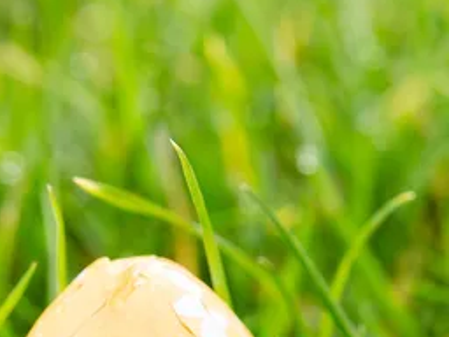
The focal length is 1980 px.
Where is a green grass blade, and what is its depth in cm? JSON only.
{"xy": [206, 229], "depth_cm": 26.2}
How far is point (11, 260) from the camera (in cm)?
36.3
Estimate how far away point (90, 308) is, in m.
0.255
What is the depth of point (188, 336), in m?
0.253
